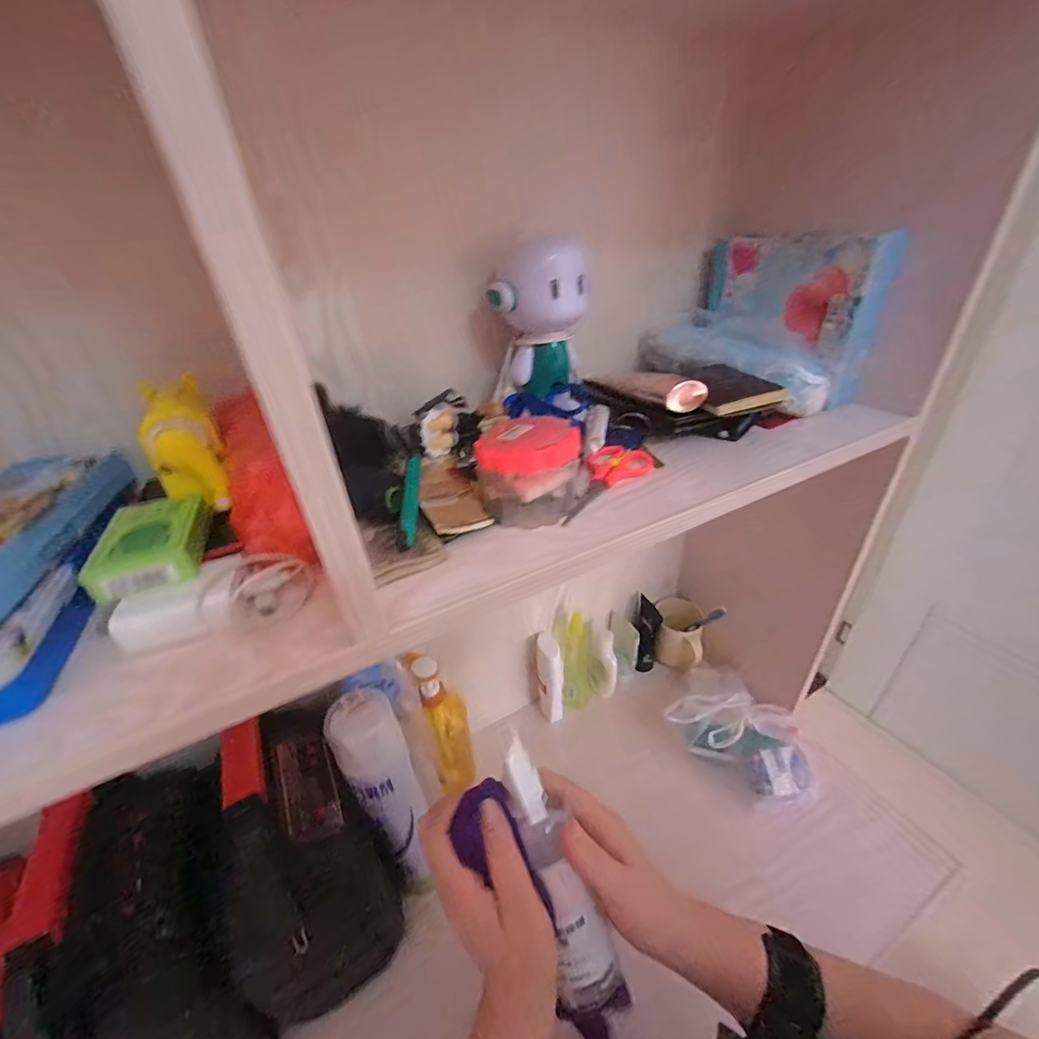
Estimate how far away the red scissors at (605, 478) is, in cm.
37.3
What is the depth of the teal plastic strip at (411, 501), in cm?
32.6
